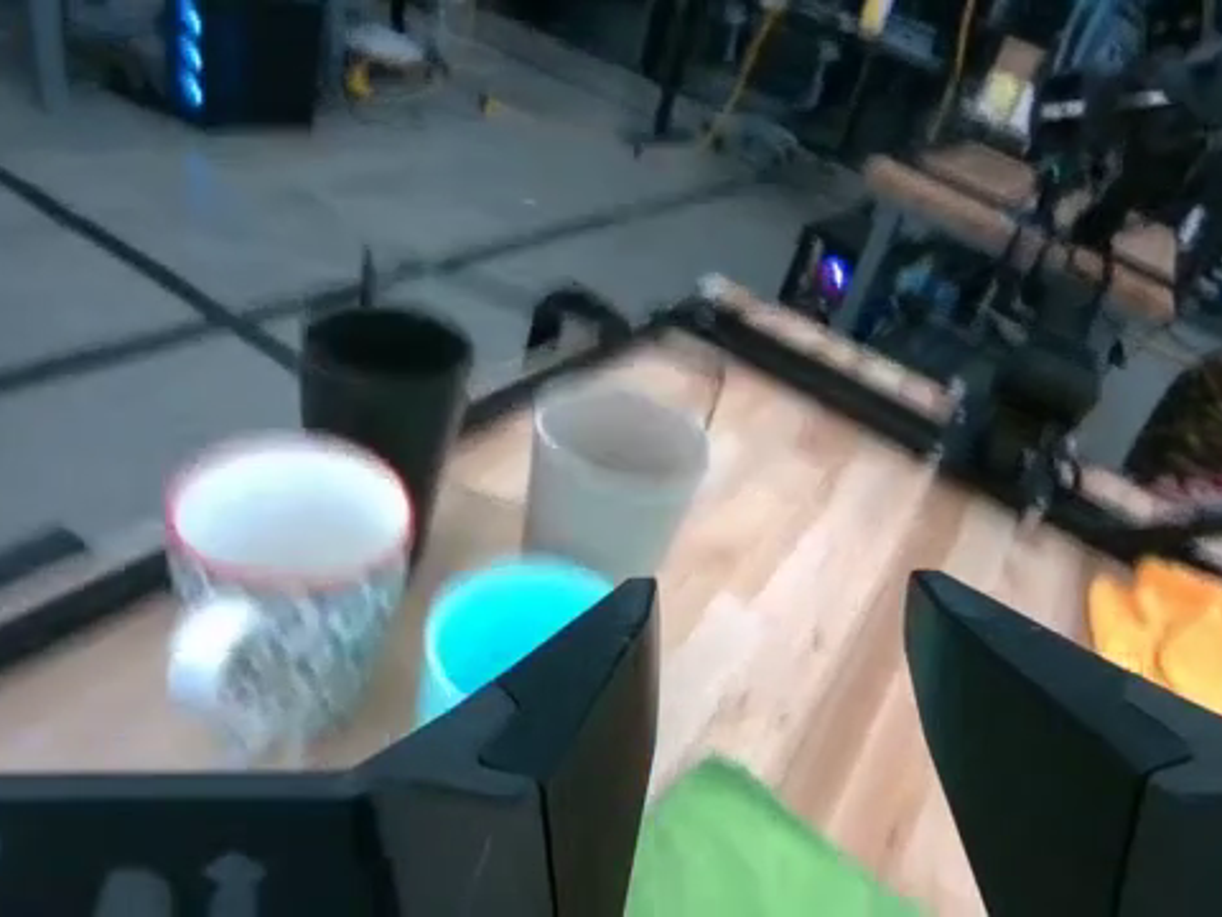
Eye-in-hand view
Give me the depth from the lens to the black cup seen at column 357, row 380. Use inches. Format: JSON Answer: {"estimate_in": 14}
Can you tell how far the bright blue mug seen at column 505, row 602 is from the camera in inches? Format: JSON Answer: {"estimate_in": 13}
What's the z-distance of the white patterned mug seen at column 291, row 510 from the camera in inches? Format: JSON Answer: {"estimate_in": 13}
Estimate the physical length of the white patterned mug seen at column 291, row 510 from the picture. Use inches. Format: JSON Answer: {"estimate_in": 5}
